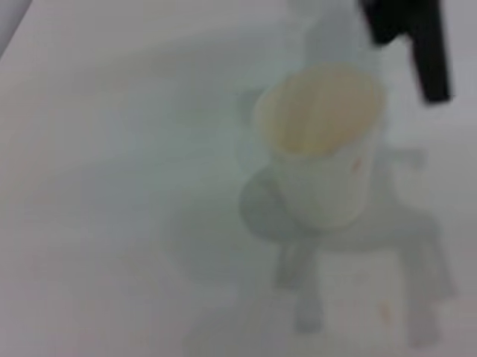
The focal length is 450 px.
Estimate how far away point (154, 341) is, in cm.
26.7
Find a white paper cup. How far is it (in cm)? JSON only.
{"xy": [323, 185], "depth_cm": 24.7}
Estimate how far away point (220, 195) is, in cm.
32.6
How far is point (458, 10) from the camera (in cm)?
39.4
